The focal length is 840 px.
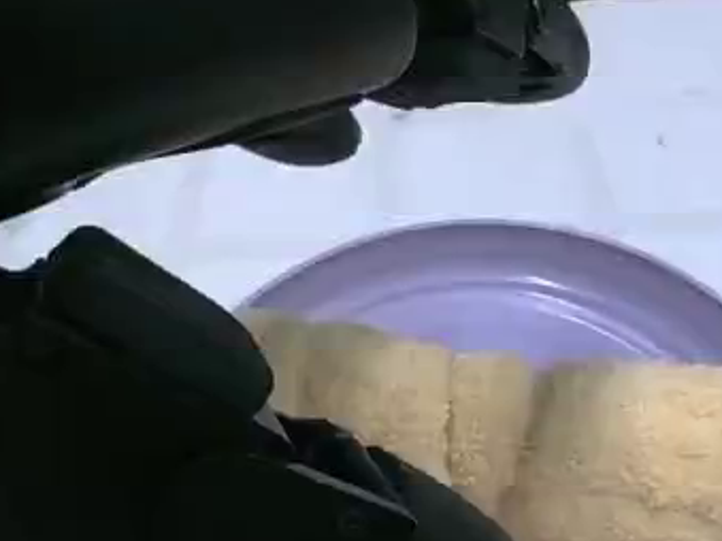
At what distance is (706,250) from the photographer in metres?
0.319

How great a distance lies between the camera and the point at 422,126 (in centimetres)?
41.1

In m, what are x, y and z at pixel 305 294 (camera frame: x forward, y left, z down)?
(0.297, 0.019, 0.009)

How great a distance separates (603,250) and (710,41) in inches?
8.26

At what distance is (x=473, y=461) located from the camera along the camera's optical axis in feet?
0.694

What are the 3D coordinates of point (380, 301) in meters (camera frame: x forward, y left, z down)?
(0.306, -0.007, 0.011)

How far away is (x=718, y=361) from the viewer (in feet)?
0.854

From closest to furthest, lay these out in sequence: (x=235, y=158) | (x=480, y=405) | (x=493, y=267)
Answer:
(x=480, y=405)
(x=493, y=267)
(x=235, y=158)

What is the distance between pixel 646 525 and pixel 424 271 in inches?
5.58

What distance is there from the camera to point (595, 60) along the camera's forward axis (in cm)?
43.6

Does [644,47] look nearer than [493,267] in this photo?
No

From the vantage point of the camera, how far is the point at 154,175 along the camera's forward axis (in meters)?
0.407

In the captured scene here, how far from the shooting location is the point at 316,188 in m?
0.383

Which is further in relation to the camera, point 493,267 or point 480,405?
point 493,267

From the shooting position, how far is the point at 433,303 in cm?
30.6

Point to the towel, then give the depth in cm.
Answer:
[591,463], 19.5 cm

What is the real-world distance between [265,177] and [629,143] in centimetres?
16.8

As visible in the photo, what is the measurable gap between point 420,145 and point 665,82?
0.431 ft
